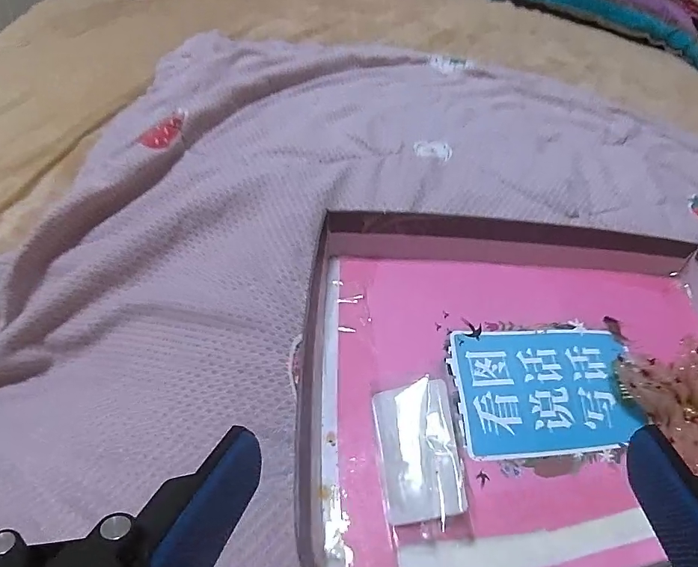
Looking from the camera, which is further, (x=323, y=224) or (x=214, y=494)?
(x=323, y=224)

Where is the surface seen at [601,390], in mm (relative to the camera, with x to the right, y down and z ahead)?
(150, 64, 241)

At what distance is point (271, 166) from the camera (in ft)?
1.172

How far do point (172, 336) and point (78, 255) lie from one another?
10.2 cm

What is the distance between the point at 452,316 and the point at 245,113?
0.943ft

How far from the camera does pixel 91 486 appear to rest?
0.200 metres

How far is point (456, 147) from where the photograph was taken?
403 mm

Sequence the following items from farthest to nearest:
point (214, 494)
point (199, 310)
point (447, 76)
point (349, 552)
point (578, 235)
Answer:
1. point (447, 76)
2. point (578, 235)
3. point (199, 310)
4. point (349, 552)
5. point (214, 494)

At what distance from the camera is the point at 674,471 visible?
0.239ft

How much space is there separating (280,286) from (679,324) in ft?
0.961

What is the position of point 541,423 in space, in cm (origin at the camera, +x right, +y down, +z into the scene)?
(10.4, 7.7, 23.0)

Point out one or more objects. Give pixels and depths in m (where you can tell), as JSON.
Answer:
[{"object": "pink book", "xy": [517, 295], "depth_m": 0.296}, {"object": "small clear packet", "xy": [421, 458]}, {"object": "shallow tray", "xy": [502, 226], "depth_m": 0.298}]

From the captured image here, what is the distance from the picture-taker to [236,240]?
1.003 ft

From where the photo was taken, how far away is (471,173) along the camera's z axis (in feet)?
1.237

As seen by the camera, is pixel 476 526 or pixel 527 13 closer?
pixel 476 526

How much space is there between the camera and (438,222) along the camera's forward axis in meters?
0.297

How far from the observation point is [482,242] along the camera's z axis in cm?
30.5

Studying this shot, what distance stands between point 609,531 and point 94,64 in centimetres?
83.2
